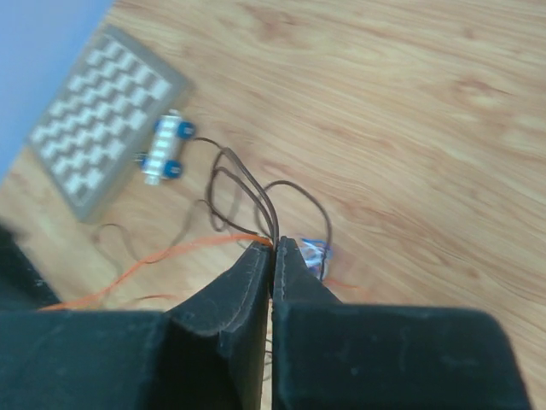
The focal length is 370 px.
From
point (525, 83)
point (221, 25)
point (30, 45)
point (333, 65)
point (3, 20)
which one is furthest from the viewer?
point (30, 45)

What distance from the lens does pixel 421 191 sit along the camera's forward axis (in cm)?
40.1

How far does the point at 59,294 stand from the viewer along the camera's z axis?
0.62 m

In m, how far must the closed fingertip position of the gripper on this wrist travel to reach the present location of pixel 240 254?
0.34

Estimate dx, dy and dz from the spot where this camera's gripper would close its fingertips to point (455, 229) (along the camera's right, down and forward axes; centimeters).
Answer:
(19.2, 0.8, 22.6)

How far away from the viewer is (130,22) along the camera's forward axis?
2.395 feet

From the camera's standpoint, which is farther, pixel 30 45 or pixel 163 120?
pixel 30 45

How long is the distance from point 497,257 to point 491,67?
213mm

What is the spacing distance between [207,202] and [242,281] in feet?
1.45

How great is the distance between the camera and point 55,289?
624 mm

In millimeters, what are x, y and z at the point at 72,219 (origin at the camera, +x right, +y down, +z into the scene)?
(-350, 24, 650)

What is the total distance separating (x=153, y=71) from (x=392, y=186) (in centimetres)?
44.5

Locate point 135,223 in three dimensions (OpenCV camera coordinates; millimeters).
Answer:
(-216, 29, 581)

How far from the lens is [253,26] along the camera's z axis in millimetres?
578

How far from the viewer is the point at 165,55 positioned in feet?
2.15

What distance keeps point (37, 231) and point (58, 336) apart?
0.78m

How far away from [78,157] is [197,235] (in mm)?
293

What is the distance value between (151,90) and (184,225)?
0.788ft

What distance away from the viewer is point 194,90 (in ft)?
1.97

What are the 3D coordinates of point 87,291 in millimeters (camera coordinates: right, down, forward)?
(-294, 138, 589)

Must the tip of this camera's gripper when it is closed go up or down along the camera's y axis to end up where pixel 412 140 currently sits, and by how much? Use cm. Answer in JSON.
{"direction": "up", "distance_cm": 9.2}

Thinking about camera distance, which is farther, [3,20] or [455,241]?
[3,20]

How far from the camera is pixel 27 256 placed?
26.80 inches

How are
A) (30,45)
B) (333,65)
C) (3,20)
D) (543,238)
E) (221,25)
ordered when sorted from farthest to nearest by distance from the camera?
(30,45), (3,20), (221,25), (333,65), (543,238)

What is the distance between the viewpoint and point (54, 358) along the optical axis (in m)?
0.03

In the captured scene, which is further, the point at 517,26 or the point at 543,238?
the point at 517,26

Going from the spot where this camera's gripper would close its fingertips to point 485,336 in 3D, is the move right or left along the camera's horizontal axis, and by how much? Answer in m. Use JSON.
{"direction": "right", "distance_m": 0.020}
